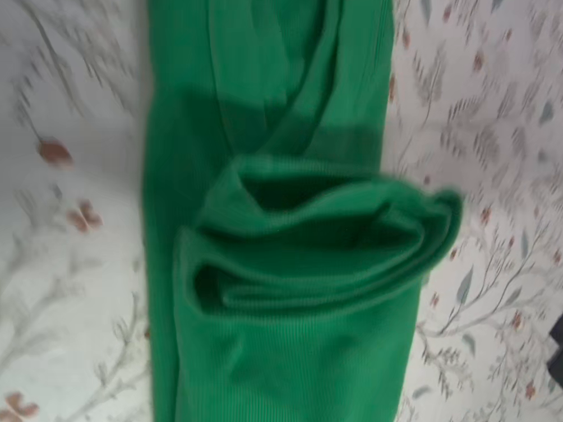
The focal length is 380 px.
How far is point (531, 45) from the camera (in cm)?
33.6
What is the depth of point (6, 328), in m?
0.146
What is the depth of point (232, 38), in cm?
17.0
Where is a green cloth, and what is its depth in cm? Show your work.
Pixel: (252, 46)
Endpoints: (145, 233), (455, 233)
Size in the image = 455 − 145 = 310 px
Real size ≈ 14.5 cm
Depth = focal length × real size / size in the image = 380 × 14.5 / 310 = 17.8 cm
